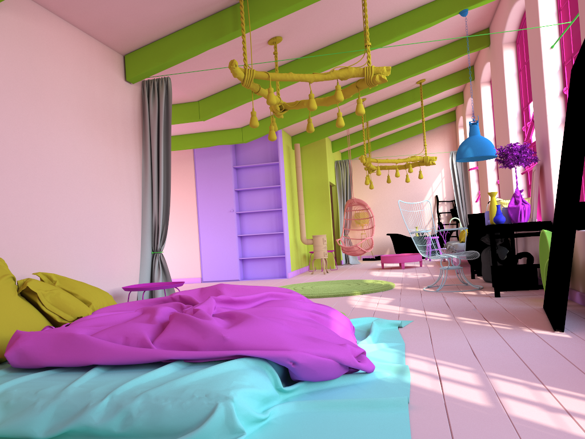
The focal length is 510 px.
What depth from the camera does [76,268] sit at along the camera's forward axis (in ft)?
14.8

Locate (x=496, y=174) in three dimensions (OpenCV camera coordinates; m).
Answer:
(3.96, -0.99, 9.83)

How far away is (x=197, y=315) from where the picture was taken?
9.00ft

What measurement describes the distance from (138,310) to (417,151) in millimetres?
12766

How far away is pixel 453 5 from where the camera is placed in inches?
265

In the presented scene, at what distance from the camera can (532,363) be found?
9.67 ft

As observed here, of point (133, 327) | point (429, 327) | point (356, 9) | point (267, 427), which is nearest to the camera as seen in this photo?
point (267, 427)

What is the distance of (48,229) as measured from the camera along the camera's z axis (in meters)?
4.21

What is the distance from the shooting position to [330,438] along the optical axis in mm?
2062

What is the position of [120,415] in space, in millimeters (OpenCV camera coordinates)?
(-725, 804, 2140)

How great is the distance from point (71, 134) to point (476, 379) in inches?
153

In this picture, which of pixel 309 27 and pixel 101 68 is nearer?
pixel 101 68

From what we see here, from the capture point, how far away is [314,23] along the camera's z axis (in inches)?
247

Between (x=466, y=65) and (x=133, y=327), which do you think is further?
(x=466, y=65)

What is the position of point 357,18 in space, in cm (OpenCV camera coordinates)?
(84, -267, 656)

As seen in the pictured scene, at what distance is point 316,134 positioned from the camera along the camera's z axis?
36.9 feet

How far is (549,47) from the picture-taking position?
561 centimetres

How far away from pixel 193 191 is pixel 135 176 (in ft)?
16.2

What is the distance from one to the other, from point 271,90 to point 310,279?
525 centimetres

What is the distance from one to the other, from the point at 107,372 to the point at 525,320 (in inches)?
132

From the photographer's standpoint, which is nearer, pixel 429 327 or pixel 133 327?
pixel 133 327

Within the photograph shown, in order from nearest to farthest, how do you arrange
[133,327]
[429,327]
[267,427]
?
[267,427]
[133,327]
[429,327]

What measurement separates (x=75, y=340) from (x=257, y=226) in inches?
313
